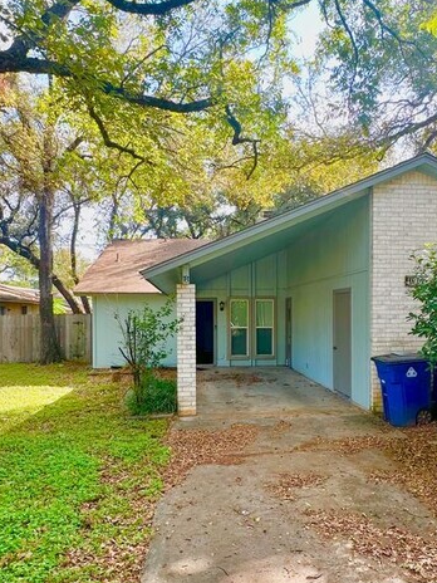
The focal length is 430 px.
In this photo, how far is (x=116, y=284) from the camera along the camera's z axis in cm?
1348

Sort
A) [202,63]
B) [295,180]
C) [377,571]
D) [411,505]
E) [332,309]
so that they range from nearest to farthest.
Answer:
[377,571] → [411,505] → [202,63] → [332,309] → [295,180]

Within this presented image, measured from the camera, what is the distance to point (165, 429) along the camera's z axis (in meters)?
7.23

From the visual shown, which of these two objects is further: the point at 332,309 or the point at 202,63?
the point at 332,309

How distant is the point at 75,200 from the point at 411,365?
1569 cm

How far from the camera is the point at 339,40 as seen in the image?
7318 mm

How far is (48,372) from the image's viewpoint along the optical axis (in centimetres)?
1348

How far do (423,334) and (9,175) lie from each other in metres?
15.6

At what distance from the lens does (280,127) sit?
10.1 meters

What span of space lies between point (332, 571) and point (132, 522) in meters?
1.95

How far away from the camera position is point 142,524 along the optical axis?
4.04 metres

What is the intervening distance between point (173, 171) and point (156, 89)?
201cm

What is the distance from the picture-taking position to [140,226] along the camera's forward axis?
89.6 ft

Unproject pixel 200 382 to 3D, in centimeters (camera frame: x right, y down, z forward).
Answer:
(-45, 248, 1133)

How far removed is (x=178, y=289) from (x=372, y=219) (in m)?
3.68

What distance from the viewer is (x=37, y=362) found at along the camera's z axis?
15412mm

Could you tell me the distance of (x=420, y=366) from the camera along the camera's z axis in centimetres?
687

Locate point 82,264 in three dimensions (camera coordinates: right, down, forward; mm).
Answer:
(-11216, -2060, 36560)

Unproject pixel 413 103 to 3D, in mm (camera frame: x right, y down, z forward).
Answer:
(5666, -5352, 12429)

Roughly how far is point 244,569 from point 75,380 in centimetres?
984

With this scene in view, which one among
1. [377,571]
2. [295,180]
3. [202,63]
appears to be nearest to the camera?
[377,571]

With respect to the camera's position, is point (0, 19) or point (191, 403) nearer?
point (0, 19)

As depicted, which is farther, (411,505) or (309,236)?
(309,236)
